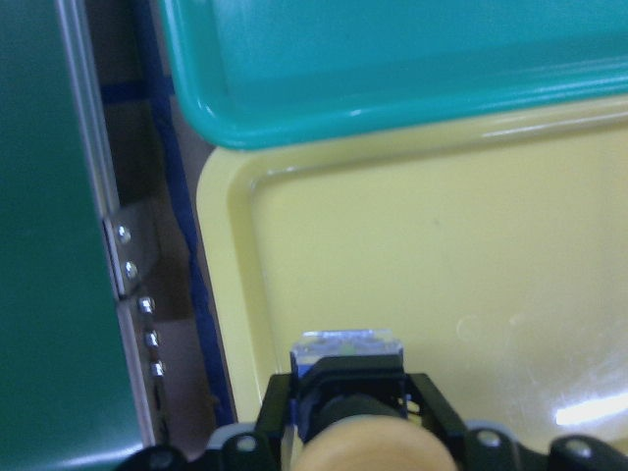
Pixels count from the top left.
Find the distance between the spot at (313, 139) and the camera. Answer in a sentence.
The distance from the camera to the spot at (313, 139) is 21.1 cm.
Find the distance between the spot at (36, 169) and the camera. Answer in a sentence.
The distance from the camera to the spot at (36, 169) is 16.4 cm.
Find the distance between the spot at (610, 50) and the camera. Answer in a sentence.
The distance from the camera to the spot at (610, 50) is 24.5 cm.
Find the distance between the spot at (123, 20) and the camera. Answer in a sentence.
The distance from the camera to the spot at (123, 20) is 22.4 cm.
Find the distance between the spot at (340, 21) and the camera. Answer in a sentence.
The distance from the camera to the spot at (340, 21) is 22.9 cm.
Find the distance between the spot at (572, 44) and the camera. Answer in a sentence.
The distance from the camera to the spot at (572, 44) is 24.3 cm.
